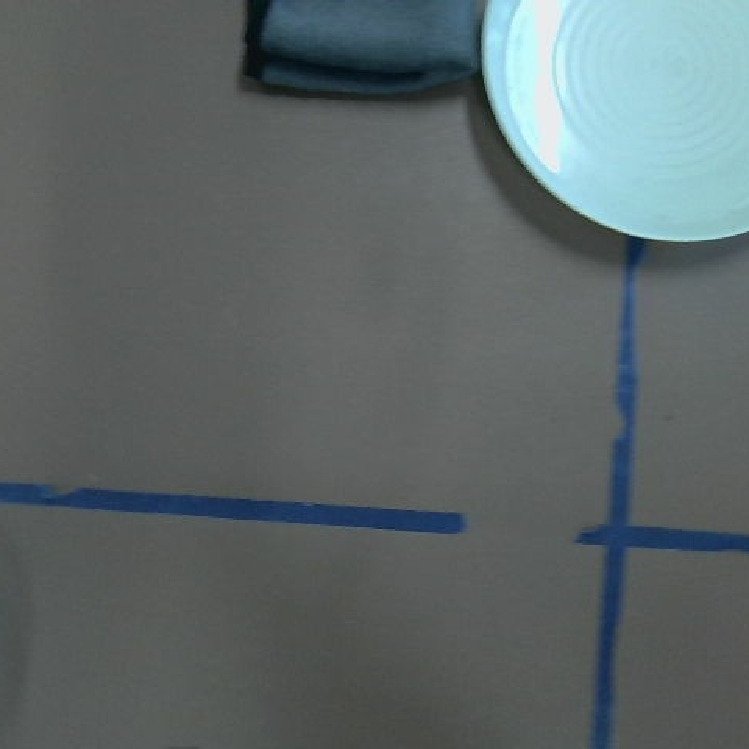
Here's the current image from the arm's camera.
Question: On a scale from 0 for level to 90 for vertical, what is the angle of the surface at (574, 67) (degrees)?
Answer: 2 deg

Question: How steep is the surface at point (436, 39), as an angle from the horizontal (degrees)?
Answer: 8 deg

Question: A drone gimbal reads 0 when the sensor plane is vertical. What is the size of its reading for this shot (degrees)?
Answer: 86 deg

